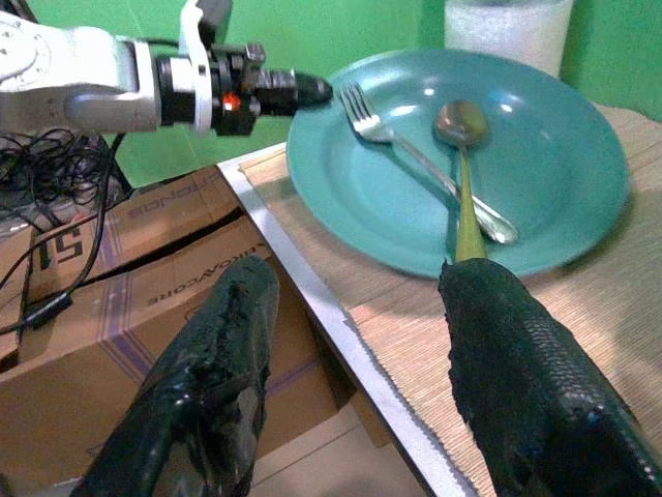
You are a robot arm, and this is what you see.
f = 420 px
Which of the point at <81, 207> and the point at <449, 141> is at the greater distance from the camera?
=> point at <81, 207>
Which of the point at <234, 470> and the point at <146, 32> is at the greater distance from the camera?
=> point at <146, 32>
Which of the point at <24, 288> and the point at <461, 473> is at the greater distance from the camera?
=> point at <24, 288>
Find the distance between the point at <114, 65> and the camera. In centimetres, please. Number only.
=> 25.4
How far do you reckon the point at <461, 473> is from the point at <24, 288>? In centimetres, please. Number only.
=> 68.9
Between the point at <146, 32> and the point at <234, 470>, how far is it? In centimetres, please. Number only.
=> 41.3
